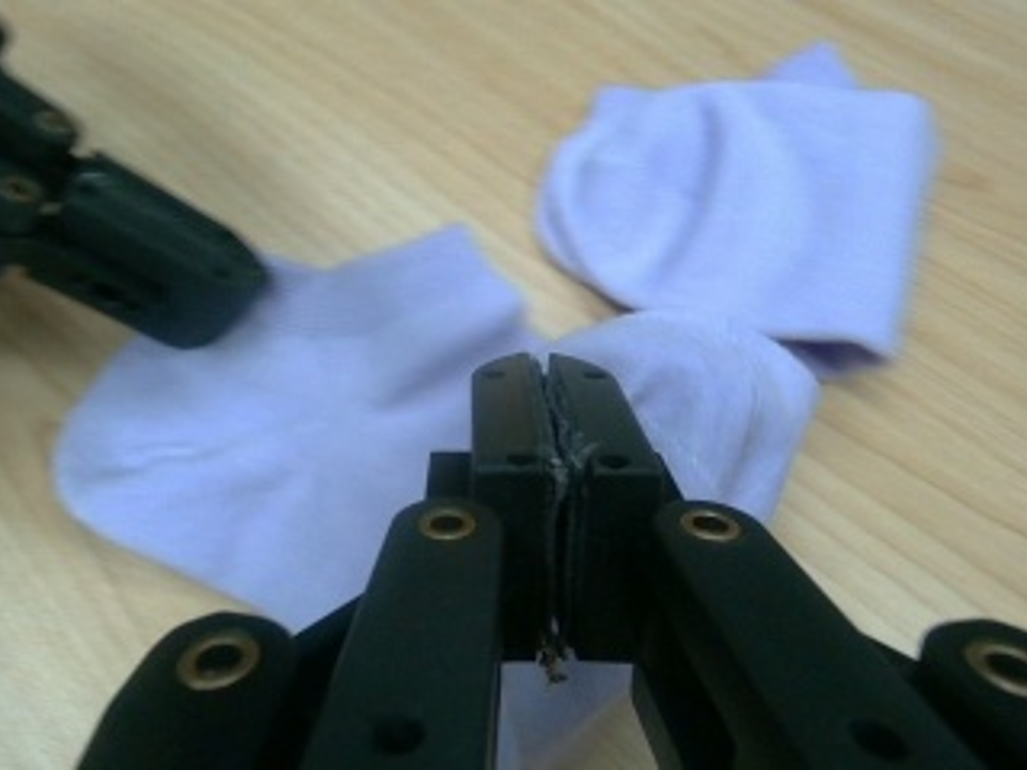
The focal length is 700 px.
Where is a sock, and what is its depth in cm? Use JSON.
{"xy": [736, 190], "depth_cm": 16.8}
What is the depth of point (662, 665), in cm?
7.0
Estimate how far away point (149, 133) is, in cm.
19.0
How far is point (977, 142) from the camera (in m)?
0.209
